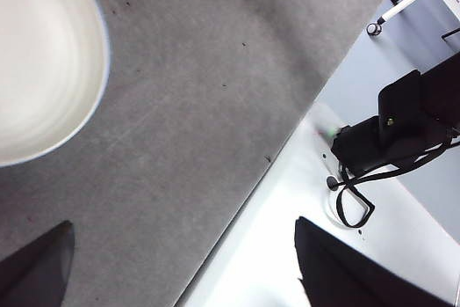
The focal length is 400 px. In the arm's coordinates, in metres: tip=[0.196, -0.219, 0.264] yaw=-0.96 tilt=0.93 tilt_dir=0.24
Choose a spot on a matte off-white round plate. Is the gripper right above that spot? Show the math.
Matte off-white round plate: at (4, 49)
Going straight down, the gripper lands at: (55, 301)
Gap right in the image ≈ -0.076 m
Gap up in the image ≈ 0.173 m
Image right, in the arm's axes = (cos(yaw), sin(yaw)) = (cos(-0.96), sin(-0.96)) = (0.574, -0.819)
Image up, in the arm's axes = (-sin(yaw), cos(yaw)) = (0.819, 0.574)
Move = gap right × image right + gap up × image up = -0.076 × (0.574, -0.819) + 0.173 × (0.819, 0.574) = (0.098, 0.162) m
New position = tip + move = (0.196, -0.219) + (0.098, 0.162) = (0.294, -0.057) m
Length of the move = √(0.098² + 0.162²) = 0.189 m
Lined up (within 0.02 m)? 0.189 ≥ 0.02, so no
